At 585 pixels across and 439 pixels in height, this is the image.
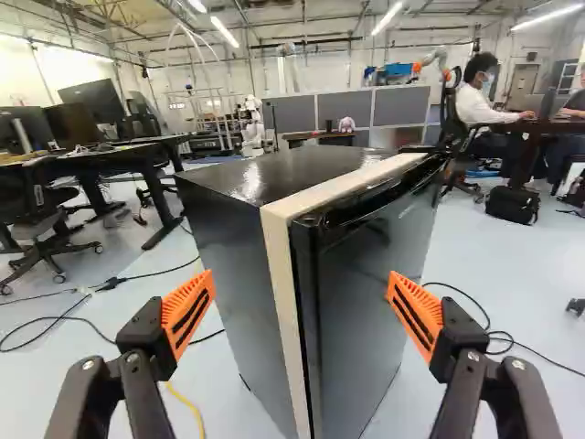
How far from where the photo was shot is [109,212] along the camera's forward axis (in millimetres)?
2635

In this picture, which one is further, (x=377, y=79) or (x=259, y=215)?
(x=377, y=79)

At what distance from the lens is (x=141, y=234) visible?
6.672 ft

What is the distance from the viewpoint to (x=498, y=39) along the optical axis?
553.2cm

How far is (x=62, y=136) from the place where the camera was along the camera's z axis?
142.7cm

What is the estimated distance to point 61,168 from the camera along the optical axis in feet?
3.982

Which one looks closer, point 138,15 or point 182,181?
point 182,181

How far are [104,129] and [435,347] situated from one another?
7.670 ft

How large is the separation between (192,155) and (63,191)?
4.678 meters

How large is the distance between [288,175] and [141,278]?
1523mm

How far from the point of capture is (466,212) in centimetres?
201.4

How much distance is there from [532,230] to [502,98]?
680.2 cm

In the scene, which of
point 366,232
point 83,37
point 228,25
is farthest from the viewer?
point 228,25

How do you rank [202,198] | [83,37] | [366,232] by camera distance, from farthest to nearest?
[83,37] > [202,198] > [366,232]

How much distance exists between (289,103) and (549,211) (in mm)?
3223

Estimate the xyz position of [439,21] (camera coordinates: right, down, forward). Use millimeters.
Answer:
(3765, -5685, 5814)

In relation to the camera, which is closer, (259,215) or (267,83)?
(259,215)

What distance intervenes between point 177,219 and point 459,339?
8.148ft

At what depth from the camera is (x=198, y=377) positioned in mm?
825

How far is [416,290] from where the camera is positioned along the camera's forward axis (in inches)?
5.78

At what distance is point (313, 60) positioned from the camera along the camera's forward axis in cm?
632.2

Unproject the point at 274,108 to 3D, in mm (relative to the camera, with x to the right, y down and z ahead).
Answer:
(-400, -1748, 3172)

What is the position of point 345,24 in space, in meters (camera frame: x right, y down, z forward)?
(1.184, -5.637, 5.933)
